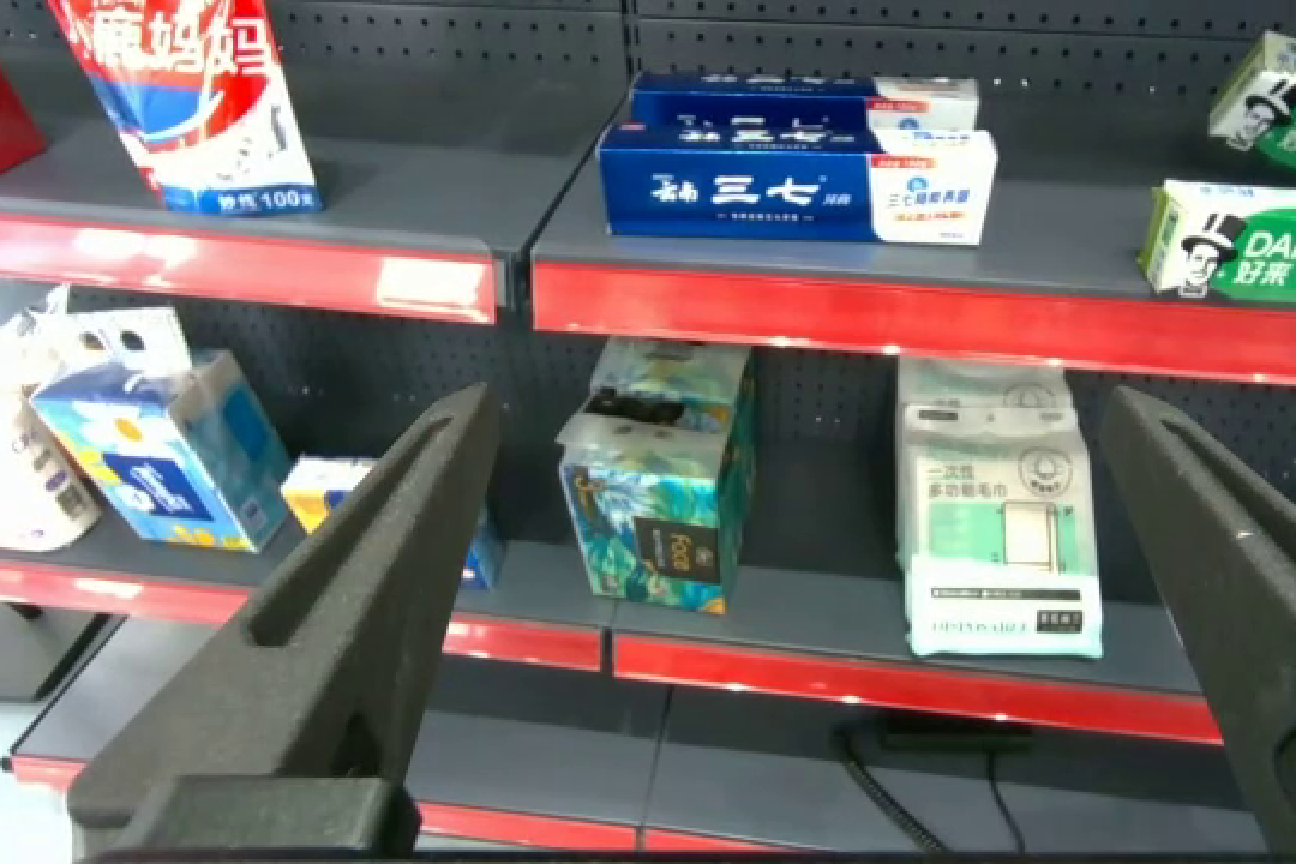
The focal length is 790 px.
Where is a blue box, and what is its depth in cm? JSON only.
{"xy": [174, 442], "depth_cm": 69.2}
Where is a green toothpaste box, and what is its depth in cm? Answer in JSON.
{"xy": [1251, 243], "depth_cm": 42.0}
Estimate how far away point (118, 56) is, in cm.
45.0
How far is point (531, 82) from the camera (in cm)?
66.7
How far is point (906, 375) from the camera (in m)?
0.809
